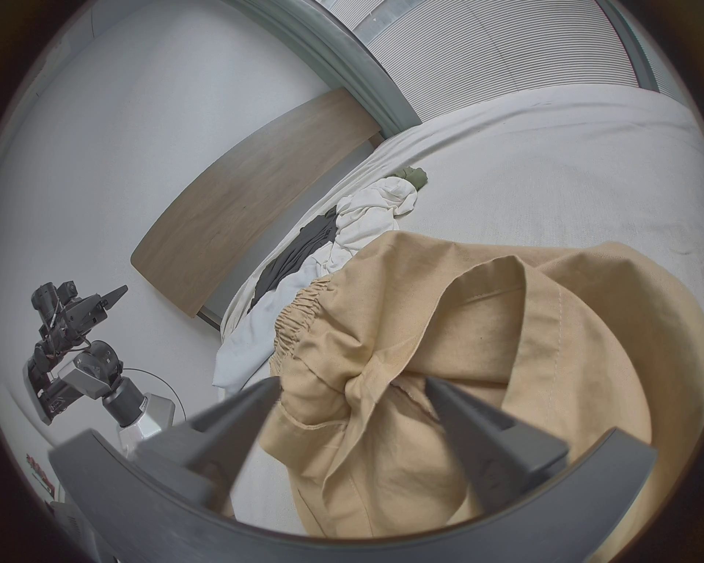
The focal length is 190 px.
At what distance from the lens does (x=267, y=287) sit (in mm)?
407

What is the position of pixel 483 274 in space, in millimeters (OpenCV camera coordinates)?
(73, -4, 92)

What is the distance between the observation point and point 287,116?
76.0 cm

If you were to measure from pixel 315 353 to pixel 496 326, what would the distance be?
4.06 inches

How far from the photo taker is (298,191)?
846mm

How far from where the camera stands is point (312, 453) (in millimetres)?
95

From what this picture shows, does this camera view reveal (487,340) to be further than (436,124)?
No

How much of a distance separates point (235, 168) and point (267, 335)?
0.799m

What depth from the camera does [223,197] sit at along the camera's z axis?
68.3 centimetres

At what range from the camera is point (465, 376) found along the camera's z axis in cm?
8.9

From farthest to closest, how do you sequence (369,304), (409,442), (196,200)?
(196,200)
(369,304)
(409,442)

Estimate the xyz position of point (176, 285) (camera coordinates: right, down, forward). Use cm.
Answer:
(-73.2, 1.3, 62.1)

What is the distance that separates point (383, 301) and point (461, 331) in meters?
0.053

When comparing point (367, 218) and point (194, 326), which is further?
point (194, 326)

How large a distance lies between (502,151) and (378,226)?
0.263m

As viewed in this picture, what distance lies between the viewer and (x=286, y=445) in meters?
0.089

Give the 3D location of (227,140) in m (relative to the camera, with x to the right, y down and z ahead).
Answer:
(-0.605, -0.696, 0.693)

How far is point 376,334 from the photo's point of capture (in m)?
0.115

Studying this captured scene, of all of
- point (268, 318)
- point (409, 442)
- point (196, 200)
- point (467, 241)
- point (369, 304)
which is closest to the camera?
point (409, 442)

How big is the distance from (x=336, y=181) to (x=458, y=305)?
109.7 centimetres

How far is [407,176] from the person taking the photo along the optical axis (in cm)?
33.2

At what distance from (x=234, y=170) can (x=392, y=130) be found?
96.5 cm
